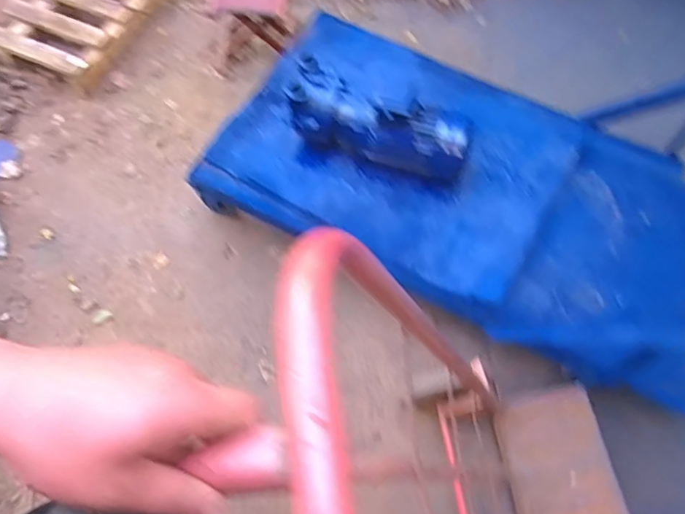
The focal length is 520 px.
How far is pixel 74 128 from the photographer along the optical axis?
181.3cm

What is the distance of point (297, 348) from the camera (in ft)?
1.03

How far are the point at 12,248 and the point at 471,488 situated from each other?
147.4 cm

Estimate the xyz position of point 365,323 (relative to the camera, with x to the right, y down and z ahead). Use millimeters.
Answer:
(70, 198, 1553)

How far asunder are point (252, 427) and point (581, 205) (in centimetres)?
141.5

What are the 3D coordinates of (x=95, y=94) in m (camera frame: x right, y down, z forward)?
(-0.879, -0.578, 1.870)

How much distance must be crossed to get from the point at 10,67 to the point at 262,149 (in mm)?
1063

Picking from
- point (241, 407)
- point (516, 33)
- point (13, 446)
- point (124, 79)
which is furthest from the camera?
point (516, 33)

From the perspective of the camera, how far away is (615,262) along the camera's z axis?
1.44 metres

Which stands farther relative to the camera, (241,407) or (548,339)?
(548,339)

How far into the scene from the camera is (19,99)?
183.3cm

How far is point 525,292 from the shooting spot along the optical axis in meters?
1.36

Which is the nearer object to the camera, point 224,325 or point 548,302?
point 548,302

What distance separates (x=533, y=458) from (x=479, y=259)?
534 millimetres

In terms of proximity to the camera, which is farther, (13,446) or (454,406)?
(454,406)

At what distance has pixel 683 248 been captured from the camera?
141.6 centimetres

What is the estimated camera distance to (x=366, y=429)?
143.3 cm

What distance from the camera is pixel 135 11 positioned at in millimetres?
1950

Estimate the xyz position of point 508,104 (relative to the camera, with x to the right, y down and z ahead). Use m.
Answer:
(0.551, -0.504, 1.726)

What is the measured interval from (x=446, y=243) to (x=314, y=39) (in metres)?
0.87

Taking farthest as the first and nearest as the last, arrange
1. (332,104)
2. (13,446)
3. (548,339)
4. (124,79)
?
(124,79), (332,104), (548,339), (13,446)

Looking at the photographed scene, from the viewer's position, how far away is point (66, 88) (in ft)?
6.12

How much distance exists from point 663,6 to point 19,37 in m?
2.54
